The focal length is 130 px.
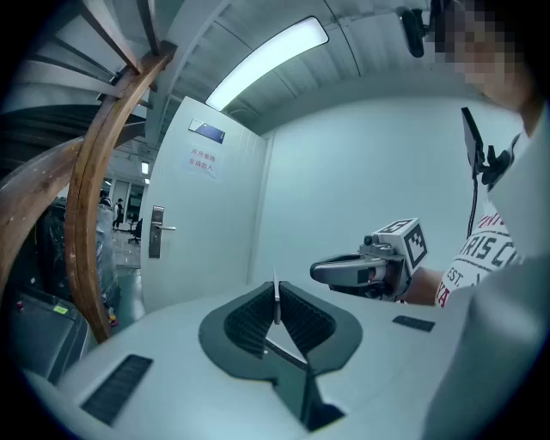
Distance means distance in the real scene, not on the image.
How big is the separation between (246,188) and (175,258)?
2.714ft

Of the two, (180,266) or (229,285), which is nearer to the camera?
(180,266)

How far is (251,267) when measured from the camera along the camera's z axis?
4.116 feet

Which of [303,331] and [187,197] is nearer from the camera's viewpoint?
[303,331]

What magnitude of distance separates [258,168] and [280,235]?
72.4 centimetres

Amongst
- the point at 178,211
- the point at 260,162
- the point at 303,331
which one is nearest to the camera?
the point at 303,331

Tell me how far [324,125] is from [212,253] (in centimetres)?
145.0

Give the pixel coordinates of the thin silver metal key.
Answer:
[276, 296]

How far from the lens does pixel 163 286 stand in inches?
27.56

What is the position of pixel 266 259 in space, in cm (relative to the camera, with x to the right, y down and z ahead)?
(-7.8, 36.3, 116.1)

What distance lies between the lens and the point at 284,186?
112.7 centimetres

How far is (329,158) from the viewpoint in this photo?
36.01 inches

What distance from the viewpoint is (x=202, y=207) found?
2.984 feet

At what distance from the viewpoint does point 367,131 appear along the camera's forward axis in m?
0.746

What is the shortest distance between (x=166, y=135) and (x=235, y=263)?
1181 millimetres

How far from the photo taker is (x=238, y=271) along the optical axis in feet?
3.874

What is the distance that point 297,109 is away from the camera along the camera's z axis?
114.5cm

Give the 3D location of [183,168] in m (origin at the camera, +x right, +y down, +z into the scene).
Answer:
(-0.656, -0.365, 0.780)
